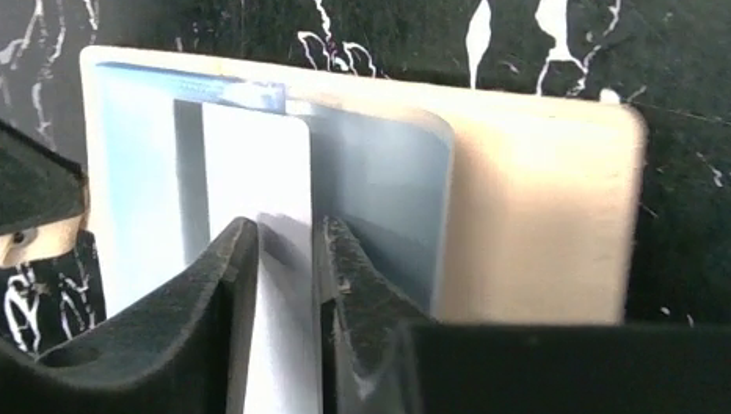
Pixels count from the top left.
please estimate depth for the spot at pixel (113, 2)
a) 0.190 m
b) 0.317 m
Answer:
a)
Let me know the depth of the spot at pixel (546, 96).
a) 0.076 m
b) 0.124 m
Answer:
b)
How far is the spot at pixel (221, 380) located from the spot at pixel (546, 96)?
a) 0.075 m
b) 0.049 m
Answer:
a)
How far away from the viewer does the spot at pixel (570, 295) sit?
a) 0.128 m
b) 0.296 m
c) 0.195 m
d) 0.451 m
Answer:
a)
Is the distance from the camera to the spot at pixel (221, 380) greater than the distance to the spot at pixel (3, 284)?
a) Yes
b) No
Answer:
b)
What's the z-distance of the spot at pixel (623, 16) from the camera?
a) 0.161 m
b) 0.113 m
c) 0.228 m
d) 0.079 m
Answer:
b)
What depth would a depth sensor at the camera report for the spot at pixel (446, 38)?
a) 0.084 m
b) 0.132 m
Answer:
b)
